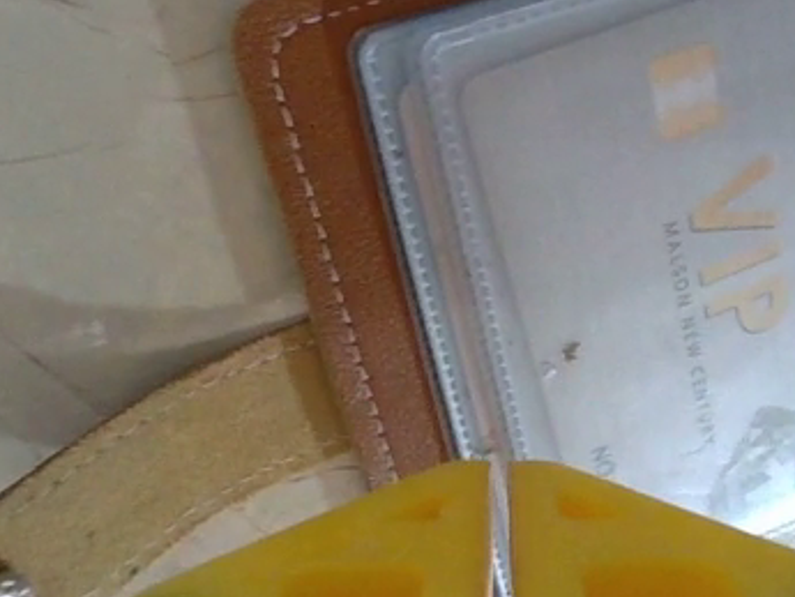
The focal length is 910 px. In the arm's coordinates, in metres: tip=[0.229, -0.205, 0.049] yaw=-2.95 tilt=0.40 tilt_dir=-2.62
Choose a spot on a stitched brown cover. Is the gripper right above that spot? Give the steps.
Stitched brown cover: at (293, 35)
Where the gripper would land: (419, 374)
Gap right in the image ≈ -0.012 m
Gap up in the image ≈ 0.045 m
Image right, in the arm's axes = (cos(yaw), sin(yaw)) = (cos(-2.95), sin(-2.95)) = (-0.982, -0.190)
Image up, in the arm's axes = (-sin(yaw), cos(yaw)) = (0.190, -0.982)
Move = gap right · image right + gap up · image up = -0.012 · (-0.982, -0.190) + 0.045 · (0.190, -0.982) = (0.020, -0.042) m
New position = tip + move = (0.229, -0.205) + (0.020, -0.042) = (0.249, -0.247) m
Distance to move = √(0.020² + (-0.042)²) = 0.047 m
Lined up (within 0.02 m)? 0.047 ≥ 0.02, so no
